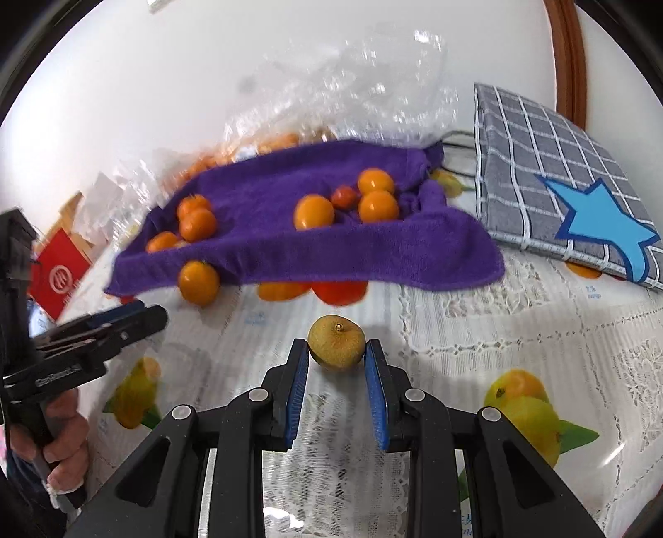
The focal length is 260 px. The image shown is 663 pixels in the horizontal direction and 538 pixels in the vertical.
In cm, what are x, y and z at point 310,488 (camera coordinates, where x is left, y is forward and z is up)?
(1.2, 8.8, -9.5)

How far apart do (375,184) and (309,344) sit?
5.93 inches

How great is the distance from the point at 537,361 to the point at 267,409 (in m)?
0.14

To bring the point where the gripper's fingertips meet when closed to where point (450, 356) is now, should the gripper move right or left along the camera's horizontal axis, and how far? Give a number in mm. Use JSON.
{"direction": "right", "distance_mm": 60}

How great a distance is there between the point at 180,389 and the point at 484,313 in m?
0.20

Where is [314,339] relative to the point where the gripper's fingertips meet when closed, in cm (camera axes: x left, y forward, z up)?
(1.1, -1.5, 1.0)

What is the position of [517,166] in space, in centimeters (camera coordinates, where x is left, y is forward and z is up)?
(-19.3, 20.1, 12.2)

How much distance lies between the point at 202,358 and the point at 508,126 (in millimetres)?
397

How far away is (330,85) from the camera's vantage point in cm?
31.6

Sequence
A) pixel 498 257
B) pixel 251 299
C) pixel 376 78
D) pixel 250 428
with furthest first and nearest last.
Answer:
1. pixel 376 78
2. pixel 251 299
3. pixel 498 257
4. pixel 250 428

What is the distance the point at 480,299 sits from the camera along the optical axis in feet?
0.46

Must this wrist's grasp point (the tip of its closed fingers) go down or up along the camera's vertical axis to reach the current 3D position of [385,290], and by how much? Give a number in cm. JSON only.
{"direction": "up", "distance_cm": 3.1}

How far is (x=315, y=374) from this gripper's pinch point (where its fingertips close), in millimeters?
19

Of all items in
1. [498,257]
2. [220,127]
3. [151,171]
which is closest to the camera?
[498,257]

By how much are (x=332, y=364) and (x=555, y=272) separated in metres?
0.17

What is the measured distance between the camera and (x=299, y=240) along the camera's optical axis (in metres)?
0.16

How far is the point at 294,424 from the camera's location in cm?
7.4

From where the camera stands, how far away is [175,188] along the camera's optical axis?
15.12 inches

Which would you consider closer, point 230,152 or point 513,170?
point 513,170

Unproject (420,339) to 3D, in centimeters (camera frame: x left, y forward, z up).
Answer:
(-4.6, 13.3, -3.2)

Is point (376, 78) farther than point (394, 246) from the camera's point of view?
Yes

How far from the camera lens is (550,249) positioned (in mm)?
136

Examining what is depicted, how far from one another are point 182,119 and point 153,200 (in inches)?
9.81

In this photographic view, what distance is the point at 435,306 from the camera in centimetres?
14.7

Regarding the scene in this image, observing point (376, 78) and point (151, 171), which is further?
point (151, 171)

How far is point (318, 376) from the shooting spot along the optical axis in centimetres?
13.1

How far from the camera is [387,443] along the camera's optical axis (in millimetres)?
64
